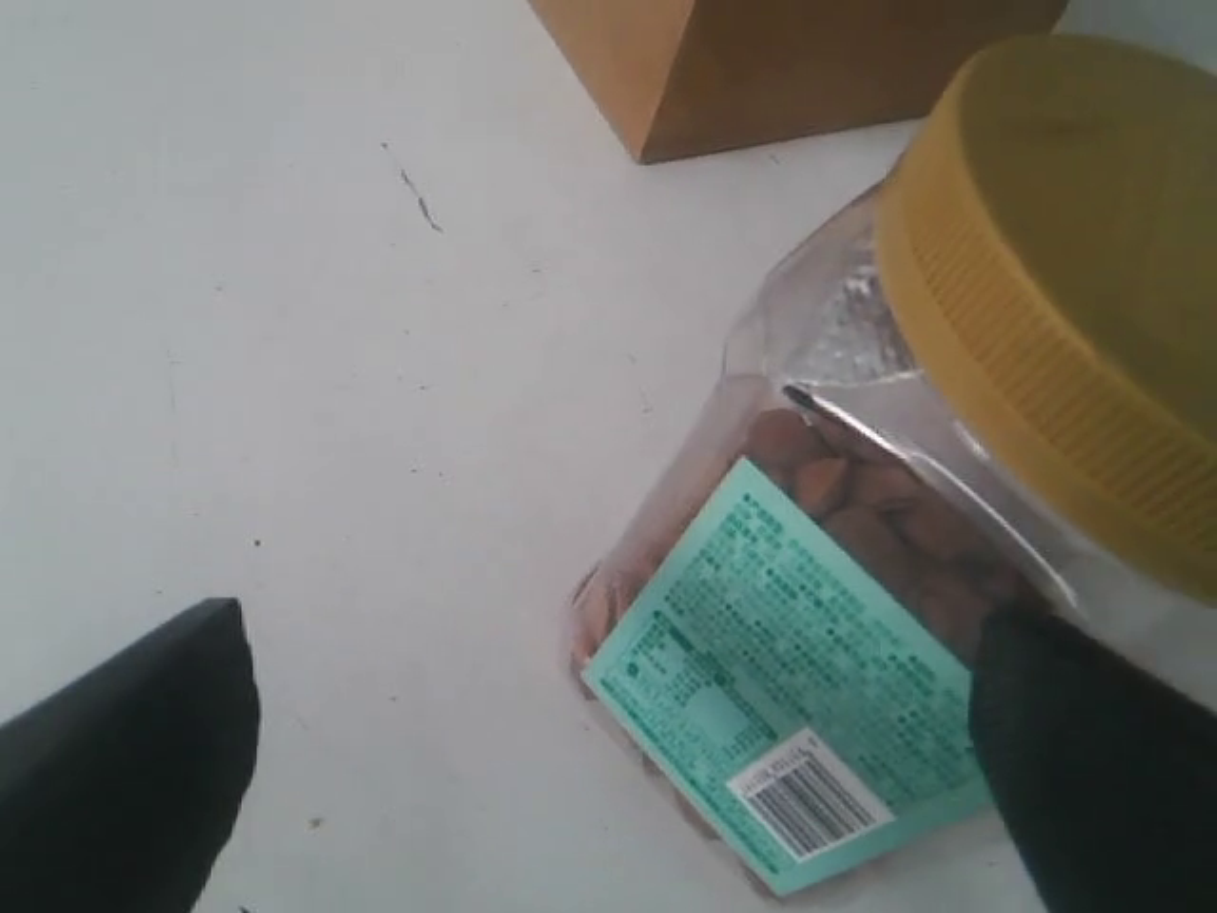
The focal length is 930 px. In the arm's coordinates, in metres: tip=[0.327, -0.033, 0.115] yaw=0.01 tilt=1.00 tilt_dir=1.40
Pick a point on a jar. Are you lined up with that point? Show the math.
Jar: pixel (1041, 299)
Where the gripper would land if lowered straight down: (483, 839)
Error right in the picture: about 0.032 m
Error up in the picture: about 0.026 m
Picture right, in the arm's axes = (cos(yaw), sin(yaw)) = (cos(0.01), sin(0.01)) = (1.000, 0.010)
Picture up, in the arm's axes = (-sin(yaw), cos(yaw)) = (-0.010, 1.000)
Move = error right * picture right + error up * picture up = 0.032 * (1.000, 0.010) + 0.026 * (-0.010, 1.000) = (0.032, 0.026) m
Goal = tip + move = (0.327, -0.033) + (0.032, 0.026) = (0.359, -0.007) m
Length of the move = sqrt(0.032^2 + 0.026^2) = 0.041 m
Lined up (within 0.02 m)? 0.041 >= 0.02, so no
